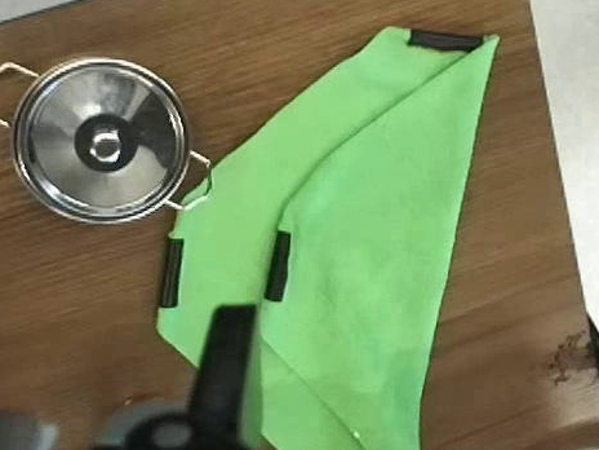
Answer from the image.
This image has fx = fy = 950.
point [31, 250] camera depth (cm): 60.8
less depth (point [16, 109] vs point [500, 343]): point [16, 109]
point [562, 343] camera depth (cm): 68.0
depth reading for point [187, 320] (cm): 63.0
Euclidean distance point [187, 320] to point [562, 343] (cm): 27.1
Euclidean point [72, 255]–point [464, 365] (cm): 28.0
distance from camera to point [72, 255] (cm): 61.3
lens-to-point [464, 365] distance (cm): 67.2
